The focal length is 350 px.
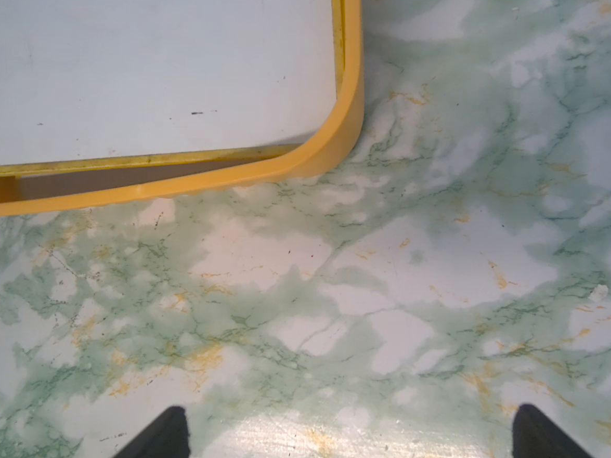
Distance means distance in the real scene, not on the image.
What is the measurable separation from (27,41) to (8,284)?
0.221 meters

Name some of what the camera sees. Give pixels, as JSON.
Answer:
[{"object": "box", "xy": [355, 57]}]

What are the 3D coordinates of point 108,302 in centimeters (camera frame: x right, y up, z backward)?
(-15.6, -5.6, -29.9)

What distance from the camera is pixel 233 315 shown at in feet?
0.848

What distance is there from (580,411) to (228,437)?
0.220 meters

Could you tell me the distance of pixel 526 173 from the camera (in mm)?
199

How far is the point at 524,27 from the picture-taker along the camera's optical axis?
205 millimetres

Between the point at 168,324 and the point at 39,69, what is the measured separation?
0.562 ft

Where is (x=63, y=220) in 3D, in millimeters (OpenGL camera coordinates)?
(-208, 7, -325)

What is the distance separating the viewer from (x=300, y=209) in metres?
0.248

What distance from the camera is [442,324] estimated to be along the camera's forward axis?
20.8 centimetres

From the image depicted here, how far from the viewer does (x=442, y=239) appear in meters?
0.212

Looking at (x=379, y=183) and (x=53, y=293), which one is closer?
(x=379, y=183)

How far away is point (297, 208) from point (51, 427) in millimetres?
267

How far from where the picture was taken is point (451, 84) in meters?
0.218

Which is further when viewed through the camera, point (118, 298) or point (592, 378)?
point (118, 298)

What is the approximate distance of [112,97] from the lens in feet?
0.685

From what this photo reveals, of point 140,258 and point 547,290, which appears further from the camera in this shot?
point 140,258
